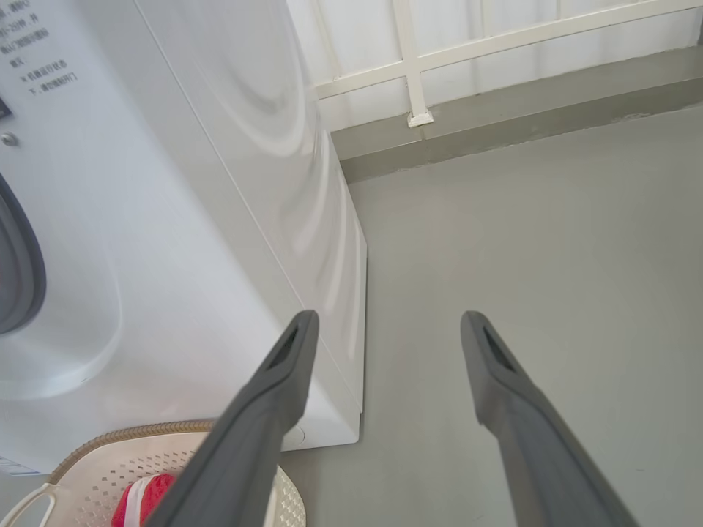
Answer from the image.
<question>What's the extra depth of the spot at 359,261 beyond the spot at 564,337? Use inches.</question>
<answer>7.4 inches</answer>
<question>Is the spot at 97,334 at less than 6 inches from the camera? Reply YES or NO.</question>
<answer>NO</answer>
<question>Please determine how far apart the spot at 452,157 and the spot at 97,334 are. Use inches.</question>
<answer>36.3 inches</answer>
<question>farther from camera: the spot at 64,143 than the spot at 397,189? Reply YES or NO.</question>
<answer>NO</answer>
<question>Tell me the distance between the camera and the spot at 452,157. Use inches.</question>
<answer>39.9 inches</answer>
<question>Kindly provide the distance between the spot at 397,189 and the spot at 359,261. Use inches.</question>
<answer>14.9 inches</answer>
